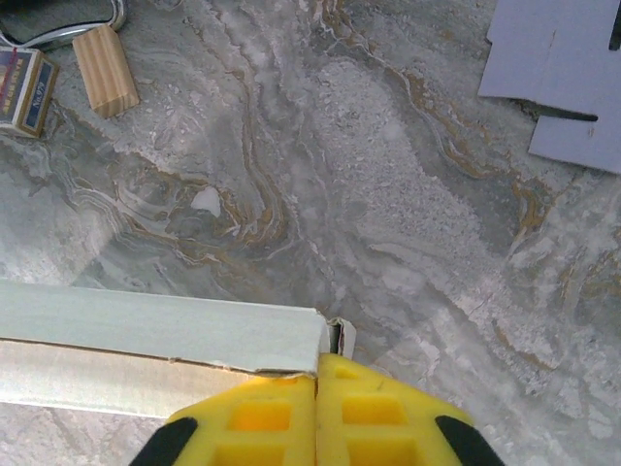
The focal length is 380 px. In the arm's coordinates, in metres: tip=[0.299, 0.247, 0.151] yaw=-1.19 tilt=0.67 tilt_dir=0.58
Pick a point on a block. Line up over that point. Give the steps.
Block: at (109, 82)
Going straight down, the gripper lands at: (349, 340)
Error right in the picture ≈ -0.157 m
Error up in the picture ≈ 0.173 m
Picture right, in the arm's axes = (cos(yaw), sin(yaw)) = (cos(-1.19), sin(-1.19)) = (0.372, -0.928)
Picture up, in the arm's axes = (-sin(yaw), cos(yaw)) = (0.928, 0.372)
Move = error right × picture right + error up × picture up = -0.157 × (0.372, -0.928) + 0.173 × (0.928, 0.372) = (0.102, 0.210) m
New position = tip + move = (0.299, 0.247) + (0.102, 0.210) = (0.401, 0.457) m
Distance to move = √(0.102² + 0.210²) = 0.233 m
Lined up already (within 0.02 m)? 0.233 ≥ 0.02, so no
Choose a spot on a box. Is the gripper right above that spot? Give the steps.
Box: at (29, 75)
Going straight down, the gripper lands at: (349, 340)
Error right in the picture ≈ -0.216 m
Error up in the picture ≈ 0.181 m
Picture right, in the arm's axes = (cos(yaw), sin(yaw)) = (cos(-1.19), sin(-1.19)) = (0.372, -0.928)
Picture up, in the arm's axes = (-sin(yaw), cos(yaw)) = (0.928, 0.372)
Move = error right × picture right + error up × picture up = -0.216 × (0.372, -0.928) + 0.181 × (0.928, 0.372) = (0.088, 0.268) m
New position = tip + move = (0.299, 0.247) + (0.088, 0.268) = (0.387, 0.515) m
Distance to move = √(0.088² + 0.268²) = 0.282 m
Lined up (within 0.02 m)? 0.282 ≥ 0.02, so no
